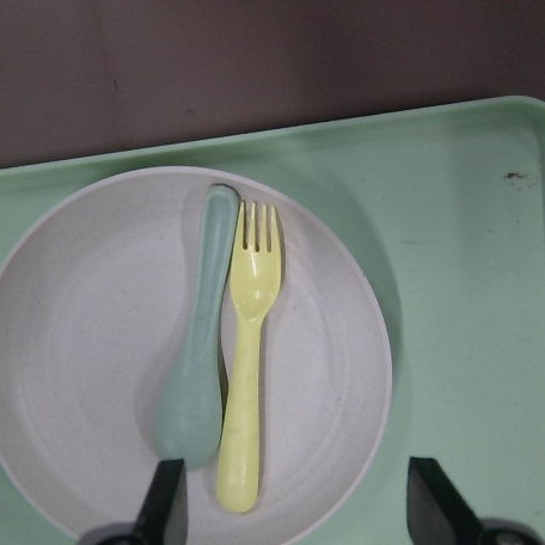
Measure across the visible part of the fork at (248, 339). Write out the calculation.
True size ≈ 15.8 cm
Edge pixels: (233, 510), (261, 204)
Size in the image = √((261 - 233)² + (510 - 204)²) = 307 px
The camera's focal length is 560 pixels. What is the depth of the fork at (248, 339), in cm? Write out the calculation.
Depth = focal length × true size / size in the image = 560 × 15.8 / 307 = 28.8 cm
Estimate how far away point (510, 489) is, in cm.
30.0
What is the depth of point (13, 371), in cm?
27.2
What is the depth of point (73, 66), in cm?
26.4
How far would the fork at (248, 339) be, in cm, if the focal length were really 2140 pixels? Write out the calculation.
Depth = focal length × true size / size in the image = 2140 × 15.8 / 307 = 110.1 cm
